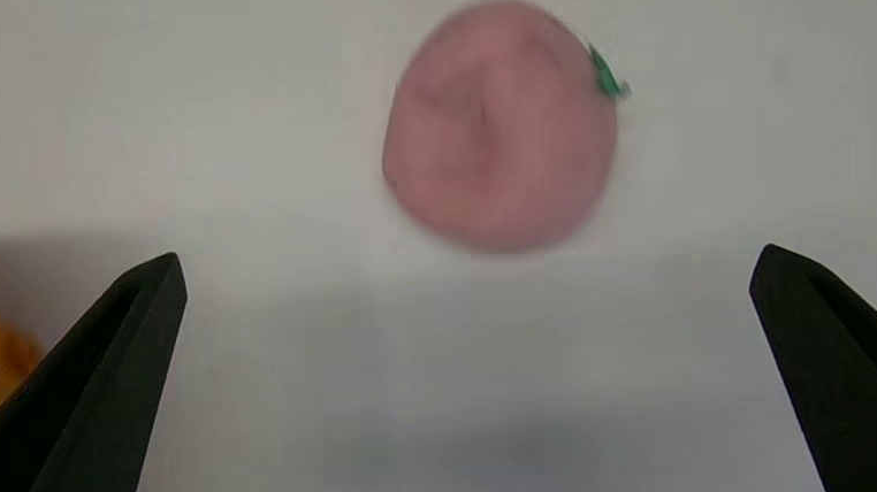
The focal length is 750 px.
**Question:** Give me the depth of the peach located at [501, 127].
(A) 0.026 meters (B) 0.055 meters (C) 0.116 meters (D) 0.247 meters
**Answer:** (D) 0.247 meters

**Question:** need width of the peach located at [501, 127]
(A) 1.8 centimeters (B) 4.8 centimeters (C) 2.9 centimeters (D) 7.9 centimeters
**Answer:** (D) 7.9 centimeters

